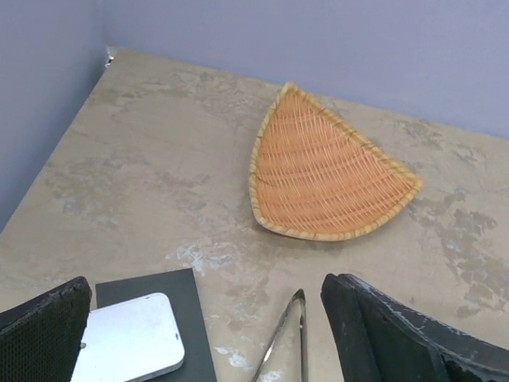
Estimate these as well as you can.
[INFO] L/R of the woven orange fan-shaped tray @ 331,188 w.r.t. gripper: right
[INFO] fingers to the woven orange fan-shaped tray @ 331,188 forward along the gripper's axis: 12 in
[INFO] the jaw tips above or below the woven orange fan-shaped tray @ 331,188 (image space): below
